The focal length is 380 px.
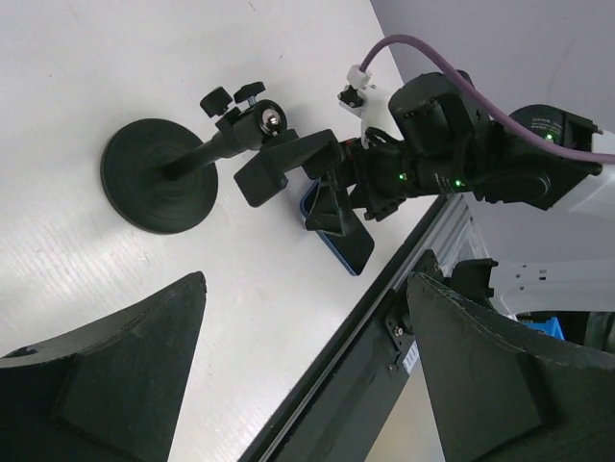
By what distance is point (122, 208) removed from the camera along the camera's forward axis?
33.5 centimetres

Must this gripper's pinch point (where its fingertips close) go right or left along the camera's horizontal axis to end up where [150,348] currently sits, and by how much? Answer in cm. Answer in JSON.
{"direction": "left", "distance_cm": 3.8}

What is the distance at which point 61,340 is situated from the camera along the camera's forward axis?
8.6 centimetres

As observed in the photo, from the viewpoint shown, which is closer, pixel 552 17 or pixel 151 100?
pixel 151 100

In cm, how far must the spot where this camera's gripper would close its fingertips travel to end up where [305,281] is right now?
34.1

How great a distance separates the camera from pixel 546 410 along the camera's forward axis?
0.062 metres

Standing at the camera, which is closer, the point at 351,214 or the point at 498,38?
the point at 351,214

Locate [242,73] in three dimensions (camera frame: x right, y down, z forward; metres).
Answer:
(-0.072, -0.201, 0.462)

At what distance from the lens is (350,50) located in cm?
62.1

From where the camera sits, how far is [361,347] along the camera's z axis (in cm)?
54.7

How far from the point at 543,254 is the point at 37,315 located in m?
0.888

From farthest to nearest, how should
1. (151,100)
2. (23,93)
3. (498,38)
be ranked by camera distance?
1. (498,38)
2. (151,100)
3. (23,93)

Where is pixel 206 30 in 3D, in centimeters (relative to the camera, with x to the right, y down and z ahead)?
(-10.9, -23.9, 43.3)

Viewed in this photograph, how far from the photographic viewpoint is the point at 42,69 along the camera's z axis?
31.8cm

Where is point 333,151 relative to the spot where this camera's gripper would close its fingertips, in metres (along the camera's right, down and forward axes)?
(0.021, -0.071, 0.085)

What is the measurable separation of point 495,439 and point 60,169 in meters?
0.353

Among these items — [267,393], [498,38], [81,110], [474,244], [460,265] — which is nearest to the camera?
[81,110]

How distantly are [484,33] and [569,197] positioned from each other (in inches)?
18.19

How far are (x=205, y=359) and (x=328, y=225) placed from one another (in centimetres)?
20.7

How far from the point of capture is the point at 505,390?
0.074m

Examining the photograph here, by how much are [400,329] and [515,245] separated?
41.5 cm

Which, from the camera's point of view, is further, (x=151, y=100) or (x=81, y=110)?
(x=151, y=100)

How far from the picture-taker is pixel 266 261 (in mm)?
450

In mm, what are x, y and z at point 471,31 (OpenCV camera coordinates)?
(297, -365, 658)

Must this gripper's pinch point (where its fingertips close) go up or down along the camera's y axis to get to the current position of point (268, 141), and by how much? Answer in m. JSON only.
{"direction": "up", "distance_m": 0.073}

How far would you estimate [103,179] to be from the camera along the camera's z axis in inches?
12.99

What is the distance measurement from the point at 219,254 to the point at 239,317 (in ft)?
0.235
